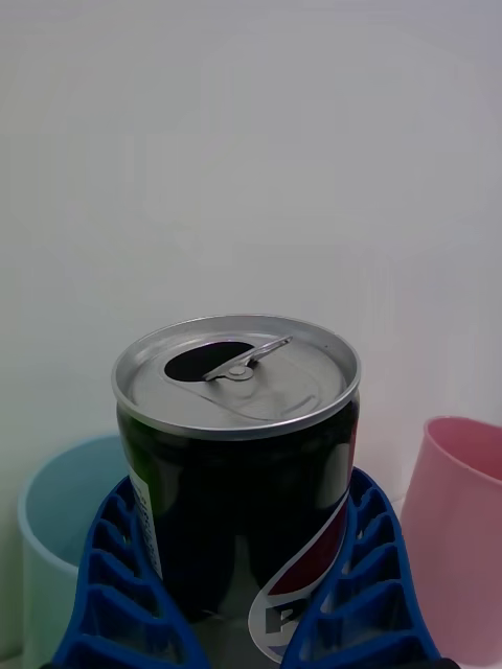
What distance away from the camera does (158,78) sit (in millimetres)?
311

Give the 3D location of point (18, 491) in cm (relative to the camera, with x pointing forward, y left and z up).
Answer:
(34.2, 19.4, -13.0)

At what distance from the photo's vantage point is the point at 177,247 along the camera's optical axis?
0.357 metres

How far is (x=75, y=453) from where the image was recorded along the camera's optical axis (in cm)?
33.3

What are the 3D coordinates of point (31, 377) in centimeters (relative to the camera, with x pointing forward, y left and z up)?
(32.1, 17.1, -3.2)

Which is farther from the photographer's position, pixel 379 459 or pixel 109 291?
pixel 379 459

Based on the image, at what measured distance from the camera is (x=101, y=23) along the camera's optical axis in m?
0.282

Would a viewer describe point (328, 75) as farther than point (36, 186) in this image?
Yes

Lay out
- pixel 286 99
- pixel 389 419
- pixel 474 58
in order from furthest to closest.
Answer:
1. pixel 389 419
2. pixel 474 58
3. pixel 286 99

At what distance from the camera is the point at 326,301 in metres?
0.475

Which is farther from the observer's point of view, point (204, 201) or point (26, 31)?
point (204, 201)

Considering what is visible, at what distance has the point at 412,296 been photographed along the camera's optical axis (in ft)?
1.840

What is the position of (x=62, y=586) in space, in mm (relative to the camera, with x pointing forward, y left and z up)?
(231, 106, -142)

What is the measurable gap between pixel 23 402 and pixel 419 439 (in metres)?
0.610

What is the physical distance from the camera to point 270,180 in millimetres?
389

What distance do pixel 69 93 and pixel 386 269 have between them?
387 millimetres

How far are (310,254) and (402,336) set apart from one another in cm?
22.0

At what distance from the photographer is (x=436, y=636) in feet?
1.497

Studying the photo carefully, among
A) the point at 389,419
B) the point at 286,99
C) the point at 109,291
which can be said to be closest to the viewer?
the point at 109,291

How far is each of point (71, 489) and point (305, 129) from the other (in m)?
0.387

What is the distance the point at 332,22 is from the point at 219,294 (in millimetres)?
273

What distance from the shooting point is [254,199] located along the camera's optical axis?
0.386 metres

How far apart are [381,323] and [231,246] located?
0.838 feet
